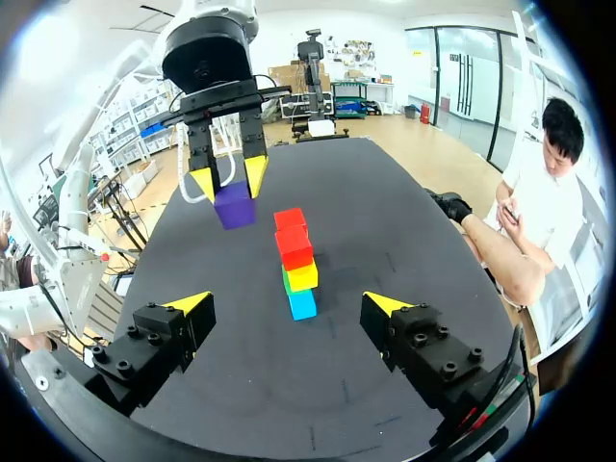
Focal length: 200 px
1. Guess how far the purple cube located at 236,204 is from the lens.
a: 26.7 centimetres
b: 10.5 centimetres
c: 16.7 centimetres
c
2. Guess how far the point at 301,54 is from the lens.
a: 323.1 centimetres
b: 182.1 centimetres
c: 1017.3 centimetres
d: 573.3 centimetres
b
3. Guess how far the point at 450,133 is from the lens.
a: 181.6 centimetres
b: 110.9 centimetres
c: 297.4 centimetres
c
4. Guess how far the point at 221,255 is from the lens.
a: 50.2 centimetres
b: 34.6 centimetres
b
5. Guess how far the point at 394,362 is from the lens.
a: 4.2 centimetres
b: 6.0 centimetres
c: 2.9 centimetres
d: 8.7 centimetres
b
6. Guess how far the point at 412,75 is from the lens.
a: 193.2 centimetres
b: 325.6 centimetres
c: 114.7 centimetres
b
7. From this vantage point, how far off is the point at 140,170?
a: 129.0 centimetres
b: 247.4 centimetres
b
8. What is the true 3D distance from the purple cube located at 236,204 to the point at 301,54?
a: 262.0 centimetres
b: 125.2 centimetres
a
